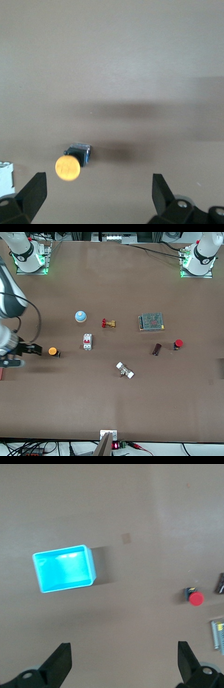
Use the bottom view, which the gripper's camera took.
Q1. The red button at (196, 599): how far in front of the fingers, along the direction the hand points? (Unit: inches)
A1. 12.1 inches

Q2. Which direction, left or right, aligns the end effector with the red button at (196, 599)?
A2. Right

